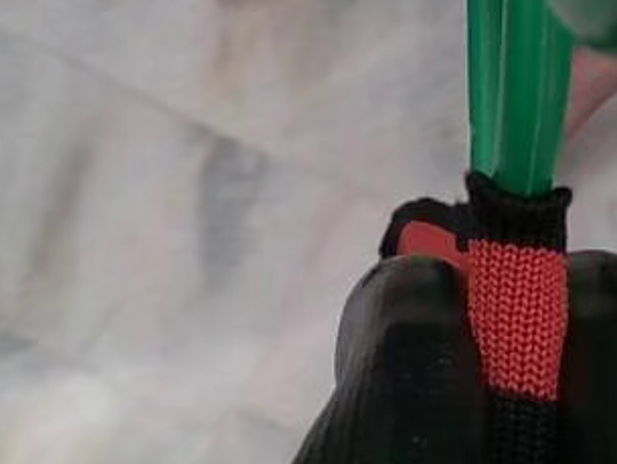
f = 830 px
Camera-to-spot at (87, 363) range? about 95.7 centimeters
Camera-to-spot at (249, 55) range? about 102.7 centimeters
Camera-to-spot at (437, 418) range? about 6.1 centimeters
Camera-to-spot at (118, 187) range? about 101.3 centimeters
Camera-to-spot at (45, 254) range? about 101.0 centimeters
Camera-to-spot at (411, 140) range? about 94.0 centimeters
